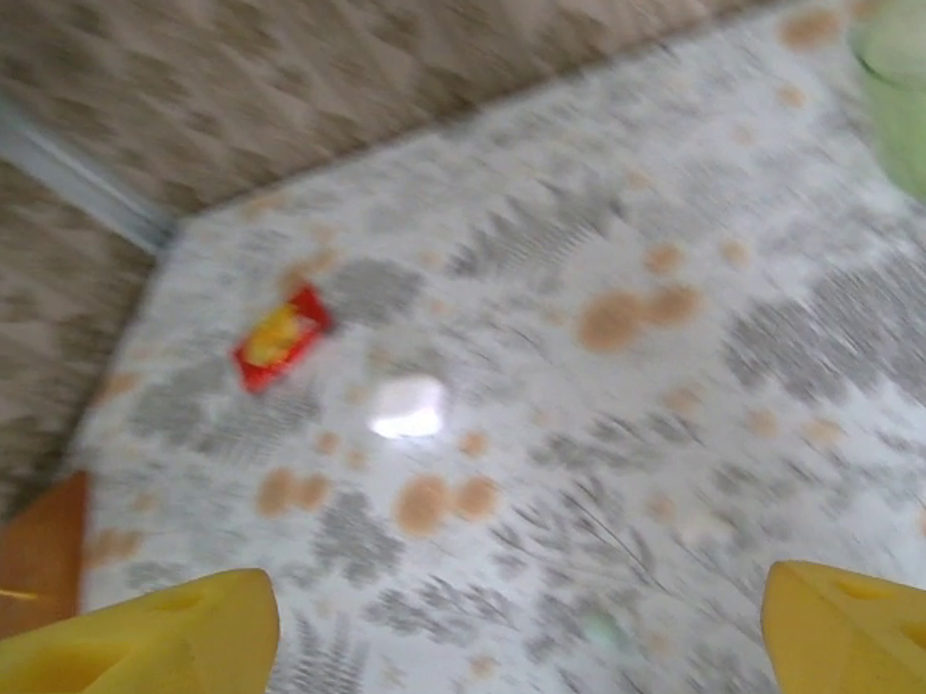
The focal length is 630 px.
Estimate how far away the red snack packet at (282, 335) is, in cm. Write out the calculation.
Real size ≈ 9.9 cm
Edge pixels: (242, 377), (318, 300)
Size in pixels = √((318 − 242)² + (377 − 300)²) = 108 px
Depth = focal length × real size / size in pixels = 630 × 9.9 / 108 = 57.8 cm
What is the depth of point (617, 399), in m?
0.379
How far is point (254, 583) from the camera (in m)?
0.088
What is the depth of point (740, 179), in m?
0.414
